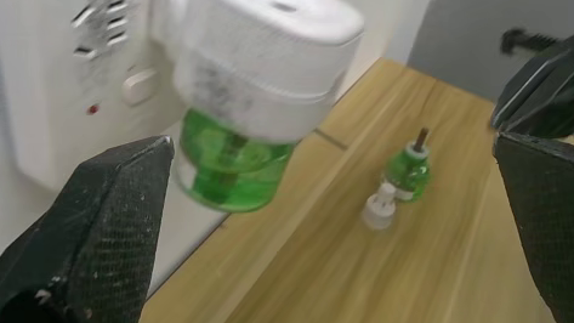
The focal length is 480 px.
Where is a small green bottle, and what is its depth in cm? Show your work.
Location: (408, 170)
Endpoints: (400, 151), (427, 181)
Apparent span = √((427 - 400)² + (181 - 151)²) = 40 px
Real span ≈ 3.8 cm
Distance = focal length · real span / apparent span = 480 · 3.8 / 40 = 45.6 cm
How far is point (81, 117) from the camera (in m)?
0.157
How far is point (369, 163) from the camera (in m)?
0.491
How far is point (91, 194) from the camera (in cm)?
7.0
